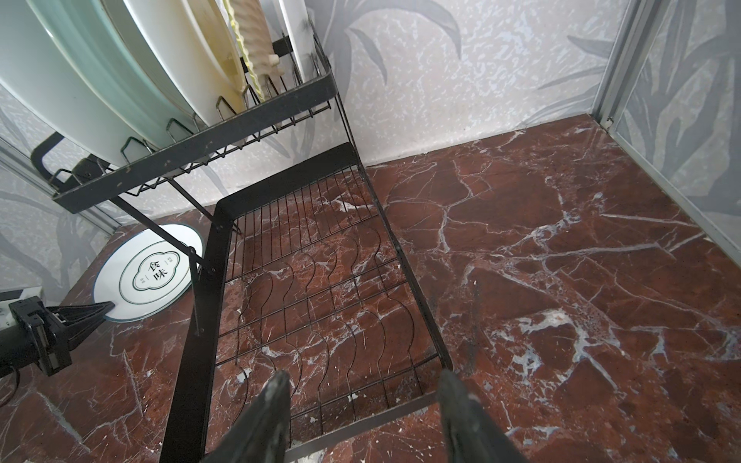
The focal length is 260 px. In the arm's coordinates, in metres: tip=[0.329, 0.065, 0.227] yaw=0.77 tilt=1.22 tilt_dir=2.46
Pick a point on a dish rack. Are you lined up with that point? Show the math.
Dish rack: at (286, 222)
Spot straight below the gripper: (432, 449)
Offset right in the image ≈ -0.224 m
Offset up in the image ≈ 0.332 m
Image right, in the arm's axes = (cos(yaw), sin(yaw)) = (cos(0.77), sin(0.77)) = (0.718, 0.696)
Image up, in the arm's axes = (-sin(yaw), cos(yaw)) = (-0.696, 0.718)
Move = offset right · image right + offset up · image up = -0.224 · (0.718, 0.696) + 0.332 · (-0.696, 0.718) = (-0.392, 0.082) m
Target = tip + move = (0.329, 0.065) + (-0.392, 0.082) = (-0.063, 0.147) m
Distance to move = √((-0.392)² + 0.082²) = 0.400 m
Lined up (within 0.02 m)? 0.400 ≥ 0.02, so no
